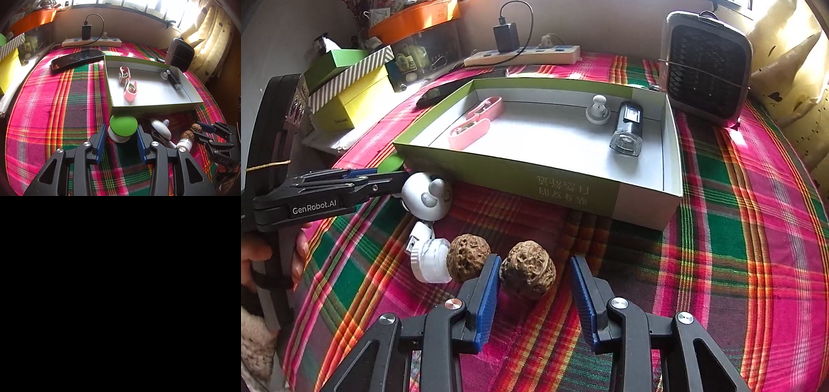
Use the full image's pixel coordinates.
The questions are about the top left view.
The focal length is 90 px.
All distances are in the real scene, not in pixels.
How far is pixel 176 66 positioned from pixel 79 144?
0.385 meters

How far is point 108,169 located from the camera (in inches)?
3.72

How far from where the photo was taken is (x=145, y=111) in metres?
0.131

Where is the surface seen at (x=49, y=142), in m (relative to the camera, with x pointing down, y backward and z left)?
(0.057, -0.094, 0.102)

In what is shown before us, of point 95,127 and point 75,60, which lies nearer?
point 95,127

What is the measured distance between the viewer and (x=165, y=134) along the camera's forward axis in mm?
107

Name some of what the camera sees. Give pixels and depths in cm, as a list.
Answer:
- green-capped knob (123,126): 10.4 cm
- worktop (45,117): 11.4 cm

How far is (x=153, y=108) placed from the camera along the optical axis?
130 mm

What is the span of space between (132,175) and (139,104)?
0.119 m

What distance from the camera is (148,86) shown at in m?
0.208

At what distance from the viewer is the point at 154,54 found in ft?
1.322

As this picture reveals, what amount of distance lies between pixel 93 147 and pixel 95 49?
1.013 ft

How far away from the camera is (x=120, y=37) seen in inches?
17.42

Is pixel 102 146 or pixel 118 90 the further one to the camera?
pixel 118 90

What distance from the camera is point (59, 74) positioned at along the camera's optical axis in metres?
0.179

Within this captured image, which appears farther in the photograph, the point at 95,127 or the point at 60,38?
the point at 60,38

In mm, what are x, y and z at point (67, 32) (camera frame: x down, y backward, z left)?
(-392, -343, 300)

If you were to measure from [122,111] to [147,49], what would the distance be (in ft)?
1.494
